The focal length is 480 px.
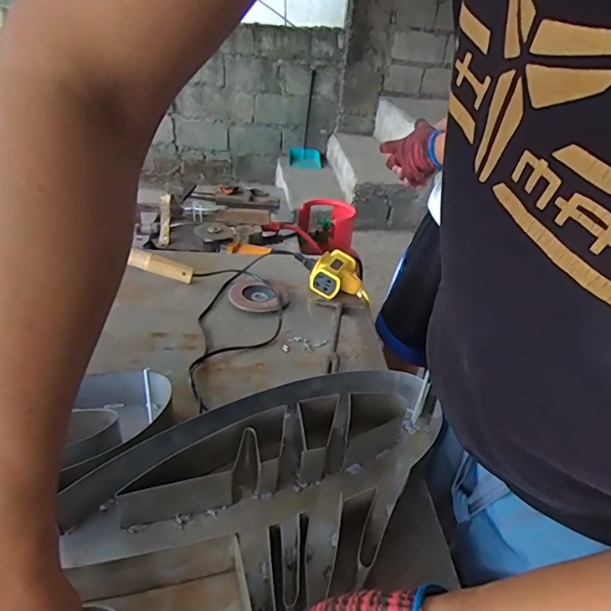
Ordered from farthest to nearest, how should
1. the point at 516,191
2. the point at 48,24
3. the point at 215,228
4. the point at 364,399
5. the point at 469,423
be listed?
the point at 215,228
the point at 364,399
the point at 469,423
the point at 48,24
the point at 516,191

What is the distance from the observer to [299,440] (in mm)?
515

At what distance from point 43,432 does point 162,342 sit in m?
0.435

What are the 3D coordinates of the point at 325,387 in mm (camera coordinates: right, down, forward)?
(23, 94, 548)

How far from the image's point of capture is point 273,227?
1.384 meters

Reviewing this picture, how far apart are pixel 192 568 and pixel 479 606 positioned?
24.6 cm

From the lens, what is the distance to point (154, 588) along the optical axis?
38.6 centimetres

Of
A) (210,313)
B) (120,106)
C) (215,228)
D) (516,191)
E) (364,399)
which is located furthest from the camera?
(215,228)

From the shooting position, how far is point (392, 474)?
51.1 cm

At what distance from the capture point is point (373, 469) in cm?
51.1

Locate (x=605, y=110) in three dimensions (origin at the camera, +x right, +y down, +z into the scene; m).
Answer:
(0.081, -0.052, 0.128)

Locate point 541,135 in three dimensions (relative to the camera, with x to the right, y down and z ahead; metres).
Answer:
(0.072, -0.052, 0.145)

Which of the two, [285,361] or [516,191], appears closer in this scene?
[516,191]

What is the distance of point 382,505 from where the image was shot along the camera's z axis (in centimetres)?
46.3

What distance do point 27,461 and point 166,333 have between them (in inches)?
18.03

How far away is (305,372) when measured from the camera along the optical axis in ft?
2.025

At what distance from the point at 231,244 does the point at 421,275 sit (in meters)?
0.460

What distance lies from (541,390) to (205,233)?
3.412 feet

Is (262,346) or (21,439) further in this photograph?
(262,346)

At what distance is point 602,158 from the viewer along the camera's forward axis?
134 millimetres

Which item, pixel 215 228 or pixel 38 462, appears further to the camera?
pixel 215 228

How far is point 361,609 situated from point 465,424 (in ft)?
0.398

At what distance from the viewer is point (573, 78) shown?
0.130 m
